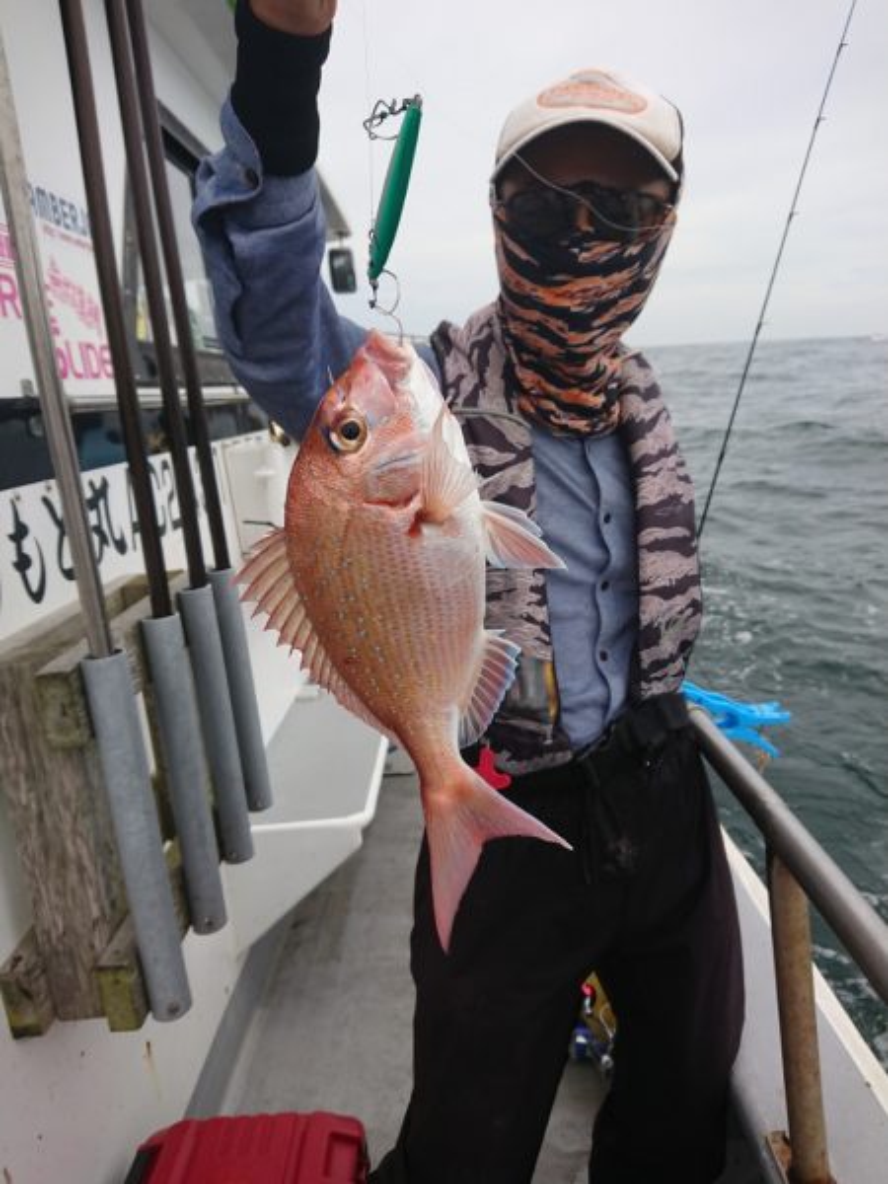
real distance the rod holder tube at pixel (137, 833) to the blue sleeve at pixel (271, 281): 0.560 m
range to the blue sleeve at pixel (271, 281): 0.887 m
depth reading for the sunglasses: 1.013 m
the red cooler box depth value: 1.211 m
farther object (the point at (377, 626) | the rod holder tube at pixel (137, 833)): the rod holder tube at pixel (137, 833)
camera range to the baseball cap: 0.976 m
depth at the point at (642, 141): 0.981 m
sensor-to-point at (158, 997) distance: 1.038 m
